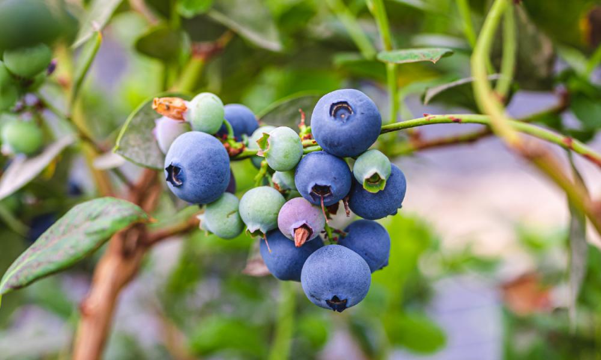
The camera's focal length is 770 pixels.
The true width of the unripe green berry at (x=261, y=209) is 1 cm.
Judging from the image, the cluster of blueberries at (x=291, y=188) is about 6 cm long.
